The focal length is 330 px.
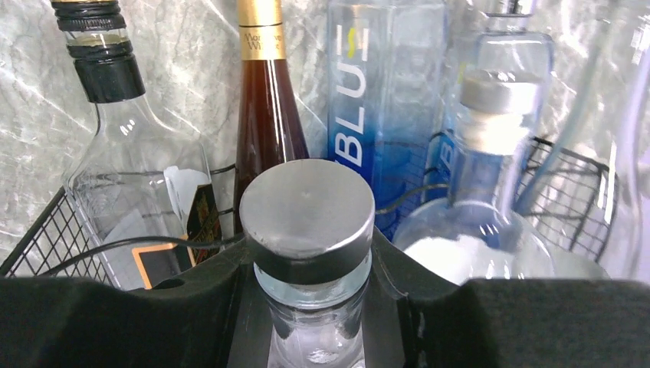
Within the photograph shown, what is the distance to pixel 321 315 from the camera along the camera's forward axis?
93 millimetres

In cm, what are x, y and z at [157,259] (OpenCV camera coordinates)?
(-10.7, 4.7, 20.4)

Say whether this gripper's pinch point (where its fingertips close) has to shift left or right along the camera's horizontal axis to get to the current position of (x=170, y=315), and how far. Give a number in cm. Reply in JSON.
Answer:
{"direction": "left", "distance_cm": 1.7}

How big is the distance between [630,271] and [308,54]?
27.5cm

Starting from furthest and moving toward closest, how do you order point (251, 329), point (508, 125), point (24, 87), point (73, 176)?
point (24, 87) → point (73, 176) → point (508, 125) → point (251, 329)

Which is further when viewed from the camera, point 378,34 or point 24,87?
point 24,87

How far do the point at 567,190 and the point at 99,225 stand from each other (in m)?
0.318

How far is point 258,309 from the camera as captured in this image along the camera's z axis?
0.099 meters

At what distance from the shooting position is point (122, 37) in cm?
17.2

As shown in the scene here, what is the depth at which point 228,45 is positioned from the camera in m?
0.245

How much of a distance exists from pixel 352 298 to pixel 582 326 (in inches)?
2.64

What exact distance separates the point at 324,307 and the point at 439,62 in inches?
7.53

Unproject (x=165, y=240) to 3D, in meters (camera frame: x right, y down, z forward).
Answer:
(-0.088, 0.031, 0.177)

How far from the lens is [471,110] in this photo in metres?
0.153

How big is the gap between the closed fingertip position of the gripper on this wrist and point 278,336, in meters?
0.053

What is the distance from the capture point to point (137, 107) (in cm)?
18.7

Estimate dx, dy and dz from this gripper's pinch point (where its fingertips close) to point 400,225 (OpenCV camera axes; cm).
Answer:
(4.9, 0.8, 5.6)

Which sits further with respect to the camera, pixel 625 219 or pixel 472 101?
pixel 625 219

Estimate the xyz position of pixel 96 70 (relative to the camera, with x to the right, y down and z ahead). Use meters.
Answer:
(-0.120, -0.057, 0.168)

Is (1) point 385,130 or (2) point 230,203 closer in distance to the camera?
(1) point 385,130

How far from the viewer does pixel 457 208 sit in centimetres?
17.3

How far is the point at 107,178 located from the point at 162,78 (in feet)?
0.305

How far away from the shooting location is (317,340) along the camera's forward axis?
104 millimetres

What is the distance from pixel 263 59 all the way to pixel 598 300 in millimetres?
210

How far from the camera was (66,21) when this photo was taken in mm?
158

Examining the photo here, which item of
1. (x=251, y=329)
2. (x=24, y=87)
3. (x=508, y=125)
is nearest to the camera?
(x=251, y=329)

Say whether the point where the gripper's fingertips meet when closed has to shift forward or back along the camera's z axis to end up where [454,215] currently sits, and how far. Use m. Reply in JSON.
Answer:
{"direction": "forward", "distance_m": 0.021}
